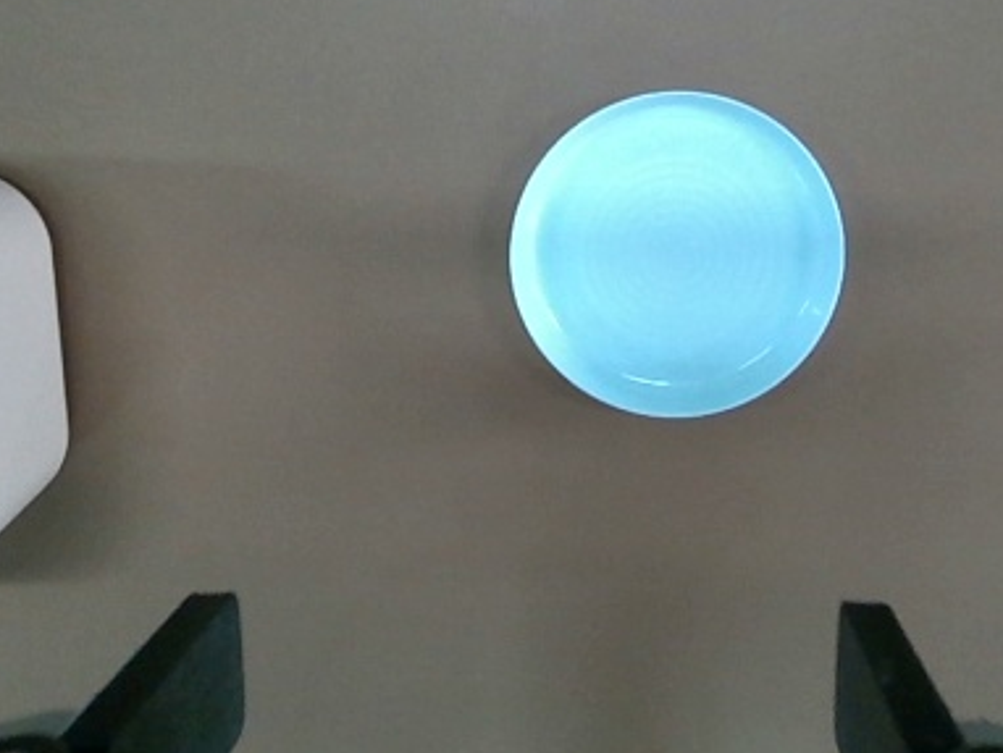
Tell me which way the blue plate at (681, 255) should move sideways to be centred in the frame.
(1) left
(2) right
(1)
In terms of width, is the blue plate at (681, 255) smaller than 9.5 centimetres?
(1) Yes
(2) No
(2)
